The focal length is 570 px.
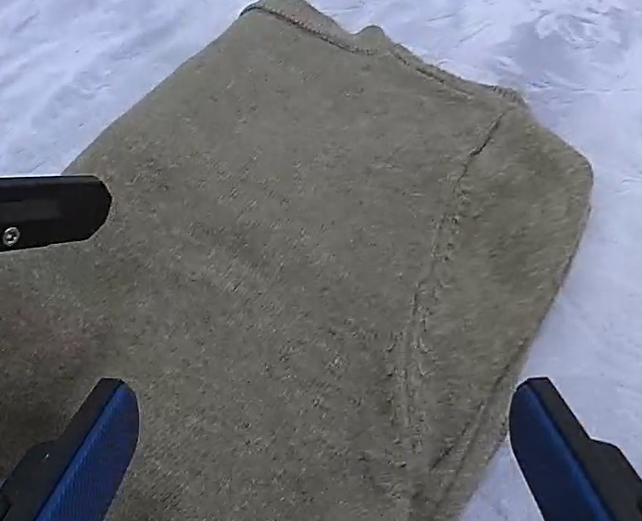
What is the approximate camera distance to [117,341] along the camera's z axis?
0.642 ft

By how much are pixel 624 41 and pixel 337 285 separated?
0.29m

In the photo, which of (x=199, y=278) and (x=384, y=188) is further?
(x=384, y=188)

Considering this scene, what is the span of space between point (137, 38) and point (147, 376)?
26.5 cm

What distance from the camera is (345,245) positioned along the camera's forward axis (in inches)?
8.65

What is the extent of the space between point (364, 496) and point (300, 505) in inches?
0.77

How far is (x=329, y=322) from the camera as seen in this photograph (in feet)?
0.66

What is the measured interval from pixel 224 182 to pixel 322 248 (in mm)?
53

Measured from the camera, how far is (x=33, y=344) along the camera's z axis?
192mm

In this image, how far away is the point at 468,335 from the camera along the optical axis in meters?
0.19

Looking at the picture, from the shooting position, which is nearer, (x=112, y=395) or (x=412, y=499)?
(x=112, y=395)

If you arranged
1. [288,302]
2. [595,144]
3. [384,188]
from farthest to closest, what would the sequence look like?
[595,144] → [384,188] → [288,302]

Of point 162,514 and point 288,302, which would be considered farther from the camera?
point 288,302

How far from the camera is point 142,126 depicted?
24.9cm

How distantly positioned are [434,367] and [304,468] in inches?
2.16

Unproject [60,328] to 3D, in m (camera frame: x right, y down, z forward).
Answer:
(-0.098, 0.026, 0.197)

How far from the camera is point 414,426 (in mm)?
173

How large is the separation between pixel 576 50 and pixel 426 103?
0.15m

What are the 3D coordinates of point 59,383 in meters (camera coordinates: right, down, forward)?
(-0.094, 0.045, 0.185)

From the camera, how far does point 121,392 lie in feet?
0.36

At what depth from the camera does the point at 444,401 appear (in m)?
0.18

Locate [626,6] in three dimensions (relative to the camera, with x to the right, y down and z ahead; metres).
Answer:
(0.238, -0.194, 0.361)

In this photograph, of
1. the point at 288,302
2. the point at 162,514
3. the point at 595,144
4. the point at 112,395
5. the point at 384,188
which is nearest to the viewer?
the point at 112,395
